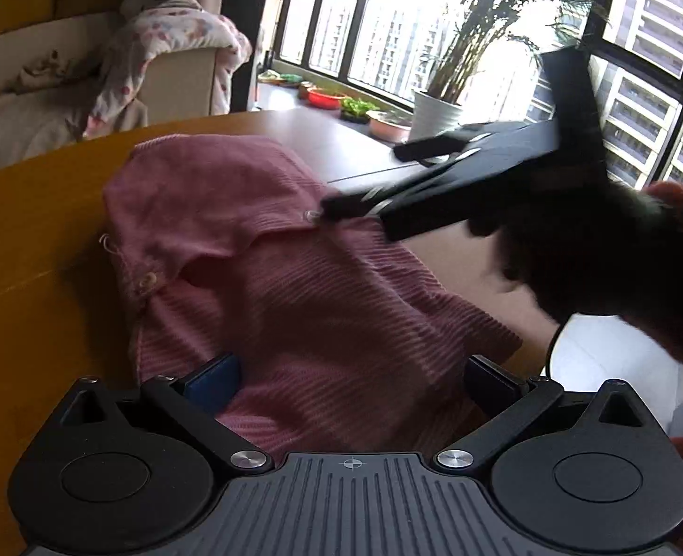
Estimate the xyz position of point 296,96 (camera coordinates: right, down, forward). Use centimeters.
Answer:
(-40.2, -158.5, 278.5)

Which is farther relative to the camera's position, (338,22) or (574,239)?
(338,22)

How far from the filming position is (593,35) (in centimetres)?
118.3

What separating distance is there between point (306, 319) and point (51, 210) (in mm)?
268

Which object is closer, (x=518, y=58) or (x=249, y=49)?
(x=249, y=49)

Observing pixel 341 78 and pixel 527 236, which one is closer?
pixel 527 236

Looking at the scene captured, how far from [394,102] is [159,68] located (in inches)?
82.06

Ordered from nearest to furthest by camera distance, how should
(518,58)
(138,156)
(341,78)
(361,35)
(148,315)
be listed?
(148,315)
(138,156)
(518,58)
(361,35)
(341,78)

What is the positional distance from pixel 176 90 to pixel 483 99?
179.5 cm

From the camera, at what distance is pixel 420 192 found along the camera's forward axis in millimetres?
180

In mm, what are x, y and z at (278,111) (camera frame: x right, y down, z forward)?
(-109, -282, 546)

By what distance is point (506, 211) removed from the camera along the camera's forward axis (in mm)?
170

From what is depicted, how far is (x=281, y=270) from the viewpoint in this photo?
181 millimetres

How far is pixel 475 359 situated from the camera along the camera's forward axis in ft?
0.430

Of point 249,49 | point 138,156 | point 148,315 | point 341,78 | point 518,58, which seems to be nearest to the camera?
point 148,315

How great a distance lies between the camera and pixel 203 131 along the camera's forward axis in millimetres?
418

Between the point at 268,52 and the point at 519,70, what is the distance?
2860 mm

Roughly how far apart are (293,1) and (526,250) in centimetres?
405.7

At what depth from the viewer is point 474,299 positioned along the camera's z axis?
0.266 metres

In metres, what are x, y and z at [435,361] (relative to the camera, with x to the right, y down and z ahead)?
(0.041, 0.036, 0.146)

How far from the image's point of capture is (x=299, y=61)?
3.164 metres

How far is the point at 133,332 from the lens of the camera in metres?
0.154

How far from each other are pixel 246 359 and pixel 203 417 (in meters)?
0.075
